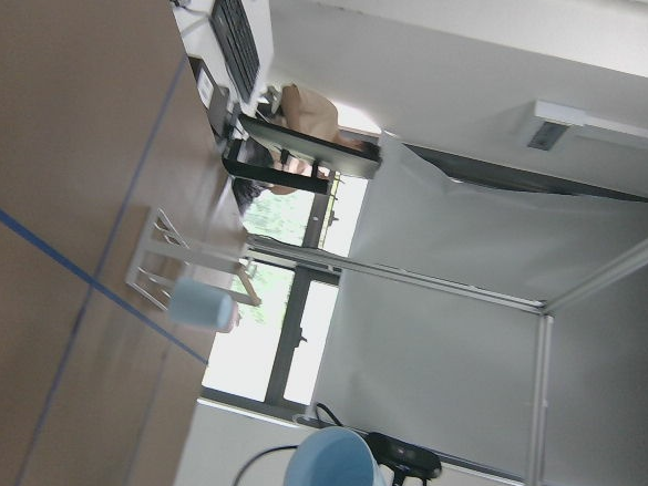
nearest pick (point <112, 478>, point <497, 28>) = point <112, 478>
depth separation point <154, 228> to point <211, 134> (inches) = 6.4
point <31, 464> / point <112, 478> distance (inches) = 10.3
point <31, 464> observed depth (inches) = 23.6
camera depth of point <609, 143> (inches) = 106.8
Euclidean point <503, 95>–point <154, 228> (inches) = 86.5
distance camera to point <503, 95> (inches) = 100.2
